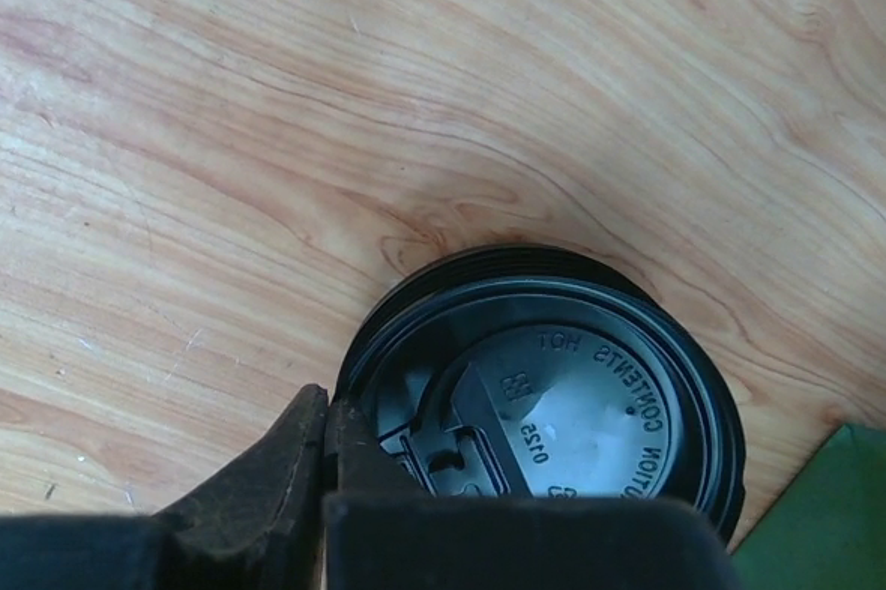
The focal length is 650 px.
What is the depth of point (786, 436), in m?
0.211
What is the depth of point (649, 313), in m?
0.137
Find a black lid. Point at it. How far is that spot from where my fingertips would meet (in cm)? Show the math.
Where the fingertips would meet: pixel (328, 401), depth: about 14.9 cm
Black lid: pixel (535, 388), depth: about 14.6 cm
Forward = object depth - fingertip depth = 14.6 - 14.9 = -0.3 cm
Right of the fingertips: about 4.7 cm
Down from the fingertips: about -0.3 cm
Straight-line distance = sqrt(forward^2 + right^2 + down^2) = sqrt((-0.3)^2 + 4.7^2 + (-0.3)^2) = 4.7 cm
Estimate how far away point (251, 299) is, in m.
0.175
